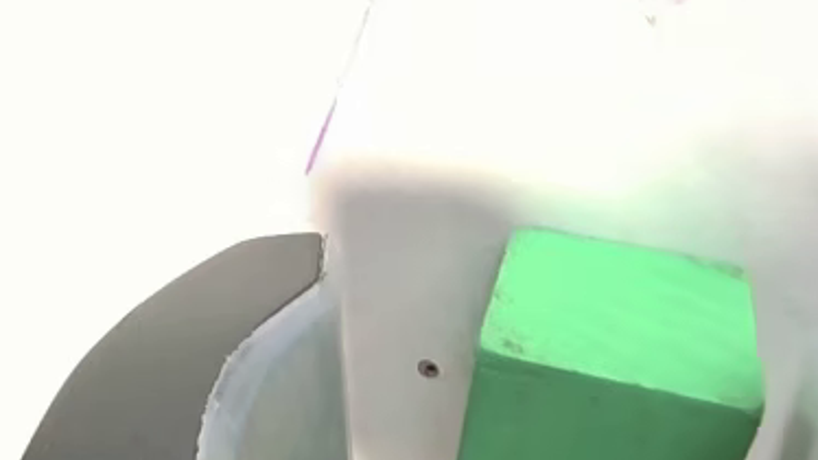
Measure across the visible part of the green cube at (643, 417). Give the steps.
Actual span ~ 4.0 cm
Edges: (472, 383), (753, 439)
Span in pixels = sqrt((753 - 472)**2 + (439 - 383)**2) = 287 px
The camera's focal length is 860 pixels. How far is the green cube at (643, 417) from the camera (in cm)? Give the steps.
Depth = focal length * actual span / span in pixels = 860 * 4.0 / 287 = 12.0 cm
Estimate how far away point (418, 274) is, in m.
0.166
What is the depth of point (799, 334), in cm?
14.7
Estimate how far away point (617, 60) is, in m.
0.133
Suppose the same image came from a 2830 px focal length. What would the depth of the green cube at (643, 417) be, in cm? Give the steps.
Depth = focal length * actual span / span in pixels = 2830 * 4.0 / 287 = 39.4 cm
